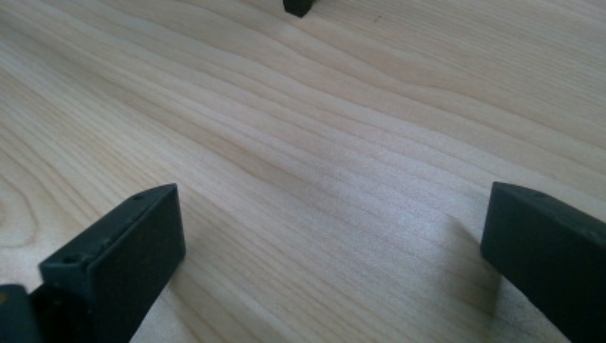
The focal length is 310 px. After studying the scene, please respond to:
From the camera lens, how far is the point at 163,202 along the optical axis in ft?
0.241

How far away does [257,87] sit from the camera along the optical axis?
0.125 m

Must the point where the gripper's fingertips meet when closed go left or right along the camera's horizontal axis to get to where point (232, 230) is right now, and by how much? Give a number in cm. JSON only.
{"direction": "left", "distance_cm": 3.1}

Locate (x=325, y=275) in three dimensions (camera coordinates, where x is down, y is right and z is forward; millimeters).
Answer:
(31, 7, 93)

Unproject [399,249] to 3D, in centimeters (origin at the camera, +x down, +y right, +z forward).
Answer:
(2.4, 3.0, 9.6)

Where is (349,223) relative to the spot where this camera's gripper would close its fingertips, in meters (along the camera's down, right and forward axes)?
(0.008, 0.006, -0.012)

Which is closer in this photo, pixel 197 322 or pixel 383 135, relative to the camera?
pixel 197 322

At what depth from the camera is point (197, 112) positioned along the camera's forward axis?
0.394 feet

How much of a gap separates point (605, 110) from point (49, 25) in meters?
0.240

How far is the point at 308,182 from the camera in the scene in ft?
0.349

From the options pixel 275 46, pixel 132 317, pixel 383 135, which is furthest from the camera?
pixel 275 46

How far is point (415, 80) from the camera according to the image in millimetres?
126

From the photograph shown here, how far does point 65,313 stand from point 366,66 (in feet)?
0.406

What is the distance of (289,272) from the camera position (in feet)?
0.306

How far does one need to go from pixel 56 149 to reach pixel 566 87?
19.9 centimetres

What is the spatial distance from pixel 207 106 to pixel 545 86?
0.136m

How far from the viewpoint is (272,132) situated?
115 mm

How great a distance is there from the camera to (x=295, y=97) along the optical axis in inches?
4.83

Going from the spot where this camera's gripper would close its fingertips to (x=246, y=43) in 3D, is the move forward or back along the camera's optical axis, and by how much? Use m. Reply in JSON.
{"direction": "forward", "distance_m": 0.024}

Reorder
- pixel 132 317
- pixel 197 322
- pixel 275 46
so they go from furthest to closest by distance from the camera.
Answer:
pixel 275 46, pixel 197 322, pixel 132 317

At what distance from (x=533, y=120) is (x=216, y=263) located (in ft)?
0.413

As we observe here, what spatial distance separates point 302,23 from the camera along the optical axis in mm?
143

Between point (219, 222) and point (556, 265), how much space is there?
88mm

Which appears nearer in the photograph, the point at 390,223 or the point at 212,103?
the point at 390,223

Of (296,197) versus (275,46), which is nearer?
(296,197)

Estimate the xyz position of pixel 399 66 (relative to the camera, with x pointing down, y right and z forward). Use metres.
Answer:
(-0.045, 0.041, 0.130)

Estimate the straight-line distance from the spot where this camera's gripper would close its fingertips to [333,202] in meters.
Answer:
0.010
